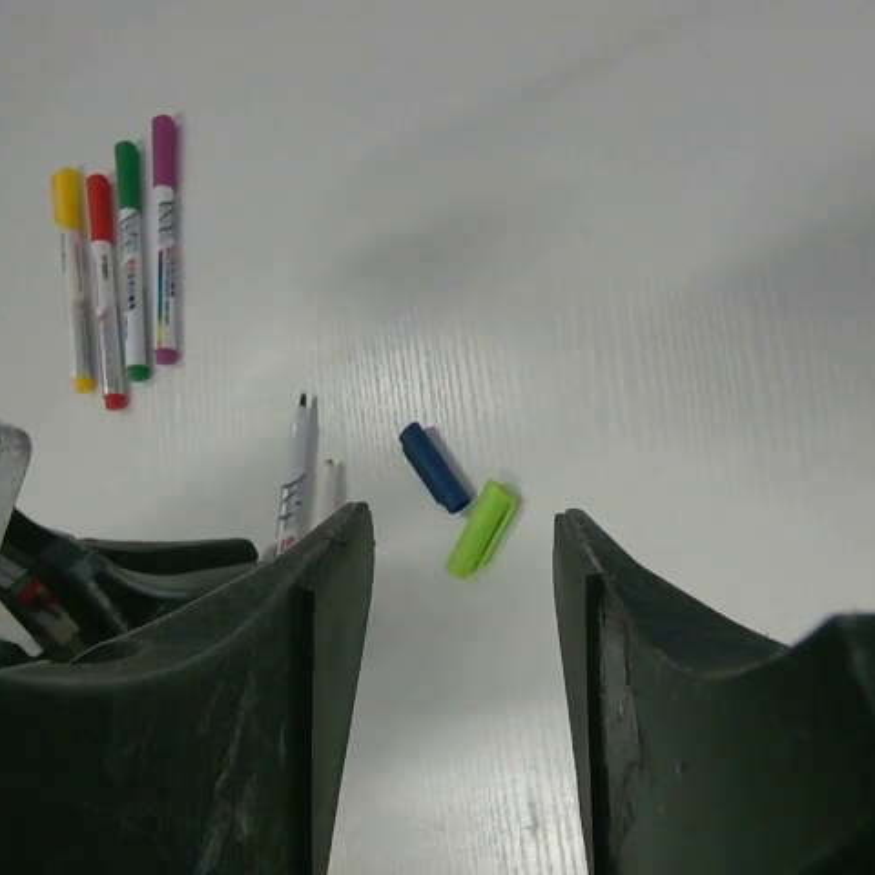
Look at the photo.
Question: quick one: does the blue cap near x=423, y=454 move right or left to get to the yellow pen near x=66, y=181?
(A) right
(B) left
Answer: B

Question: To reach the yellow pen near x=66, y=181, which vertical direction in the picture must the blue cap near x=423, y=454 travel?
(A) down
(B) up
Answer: B

